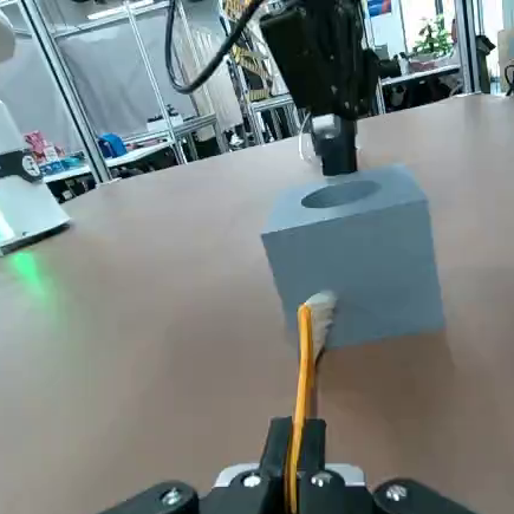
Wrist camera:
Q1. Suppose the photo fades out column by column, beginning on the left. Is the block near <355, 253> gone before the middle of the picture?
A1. No.

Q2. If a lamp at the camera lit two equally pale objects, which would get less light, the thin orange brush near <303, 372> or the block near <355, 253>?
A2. The block.

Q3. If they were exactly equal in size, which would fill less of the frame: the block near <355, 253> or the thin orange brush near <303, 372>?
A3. The block.

